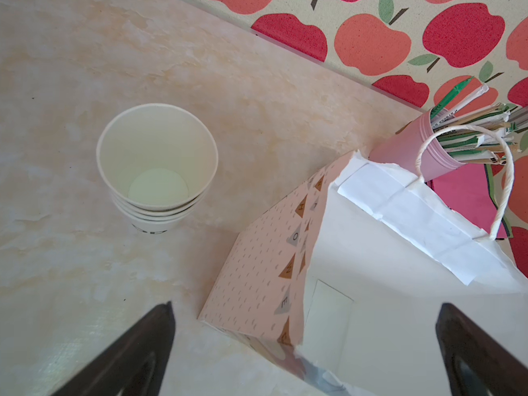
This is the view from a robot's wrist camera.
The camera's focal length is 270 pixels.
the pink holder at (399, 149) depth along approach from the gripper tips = 15.5 inches
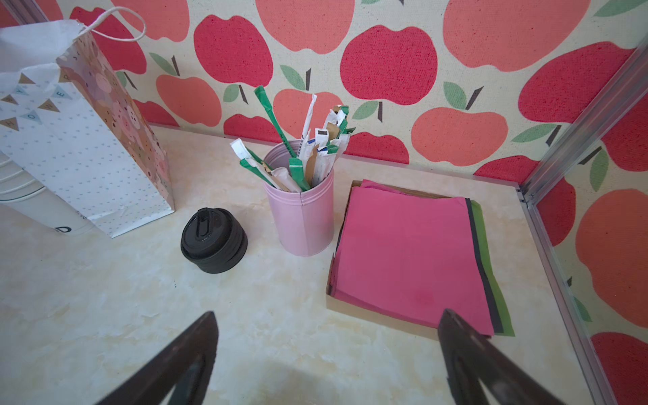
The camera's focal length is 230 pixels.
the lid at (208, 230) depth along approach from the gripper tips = 9.4 inches
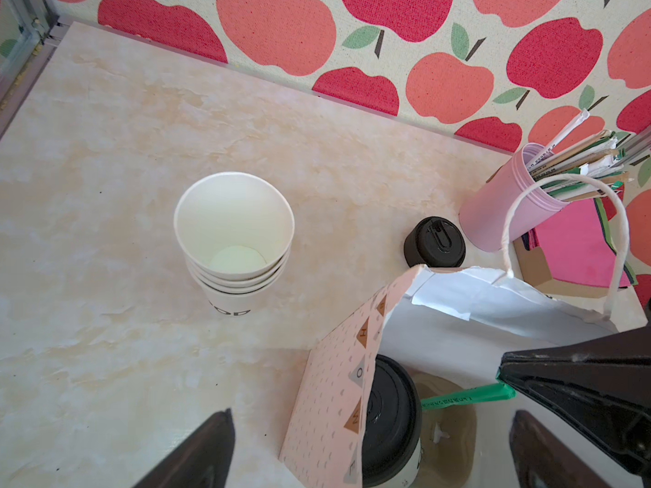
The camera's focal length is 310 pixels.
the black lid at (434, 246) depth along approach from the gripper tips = 13.4 inches
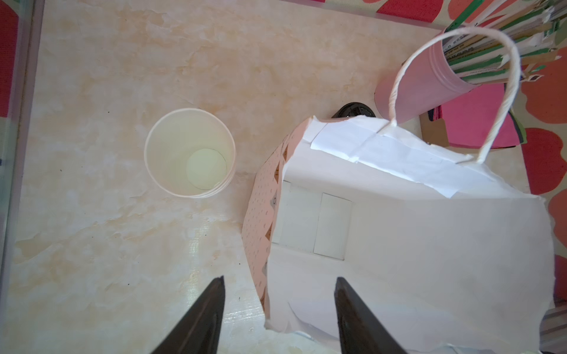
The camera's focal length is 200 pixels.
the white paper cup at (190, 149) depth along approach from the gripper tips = 8.2 inches
